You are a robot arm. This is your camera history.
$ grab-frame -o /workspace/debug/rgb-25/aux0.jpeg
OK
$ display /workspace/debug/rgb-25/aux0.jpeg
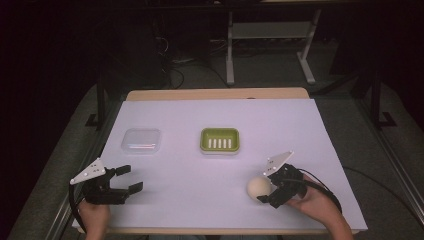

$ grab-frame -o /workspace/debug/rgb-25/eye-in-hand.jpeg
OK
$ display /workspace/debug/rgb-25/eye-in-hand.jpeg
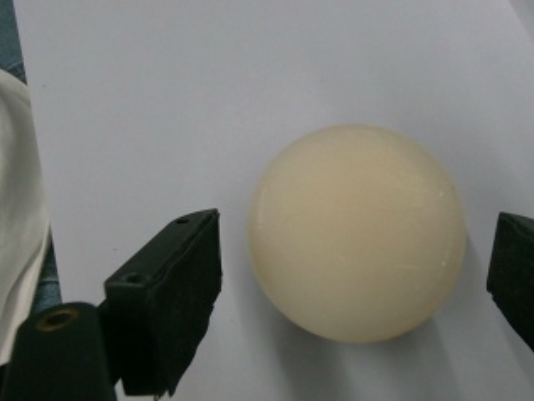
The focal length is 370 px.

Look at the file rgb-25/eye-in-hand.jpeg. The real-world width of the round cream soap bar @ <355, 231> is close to 63 mm.
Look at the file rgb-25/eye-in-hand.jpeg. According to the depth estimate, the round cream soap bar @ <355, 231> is 104 mm from the camera.
